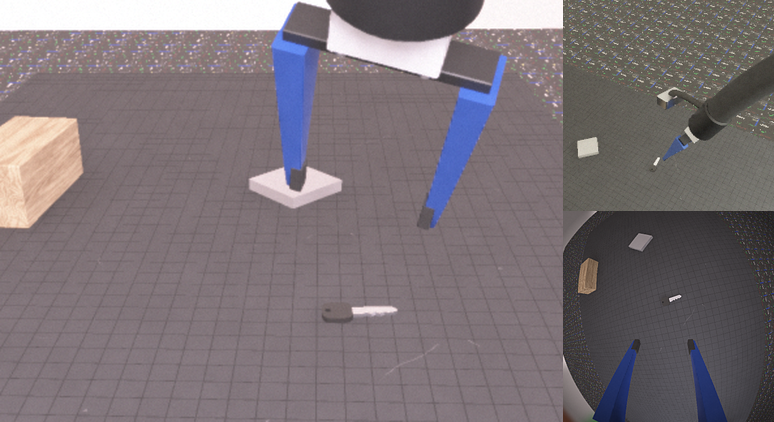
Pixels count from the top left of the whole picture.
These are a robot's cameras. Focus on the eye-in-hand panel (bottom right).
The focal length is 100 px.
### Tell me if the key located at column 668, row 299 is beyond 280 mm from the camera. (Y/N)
N

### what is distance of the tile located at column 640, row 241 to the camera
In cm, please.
22.5 cm

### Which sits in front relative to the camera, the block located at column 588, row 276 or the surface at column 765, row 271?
The block located at column 588, row 276

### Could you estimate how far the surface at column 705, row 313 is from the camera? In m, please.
0.207 m

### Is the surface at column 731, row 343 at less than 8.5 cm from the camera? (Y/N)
N

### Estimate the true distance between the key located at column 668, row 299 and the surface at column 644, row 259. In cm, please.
13.6 cm

